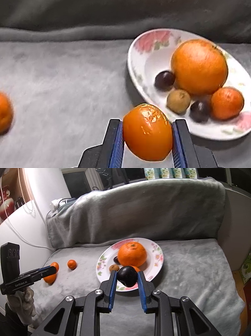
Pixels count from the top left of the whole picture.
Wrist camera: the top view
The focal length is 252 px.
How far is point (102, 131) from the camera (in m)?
0.23
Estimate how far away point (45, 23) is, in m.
0.30
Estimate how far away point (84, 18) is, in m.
0.32
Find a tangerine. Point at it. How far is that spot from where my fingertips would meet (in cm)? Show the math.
Where the fingertips would meet: at (147, 127), depth ≈ 13.1 cm
Tangerine: at (148, 131), depth ≈ 10.9 cm
Ahead = object depth − fingertip depth = 10.9 − 13.1 = -2.2 cm
Right of the fingertips ≈ 0.1 cm
Down from the fingertips ≈ -0.4 cm
Distance = √(ahead² + right² + down²) = √((-2.2)² + 0.1² + (-0.4)²) = 2.2 cm
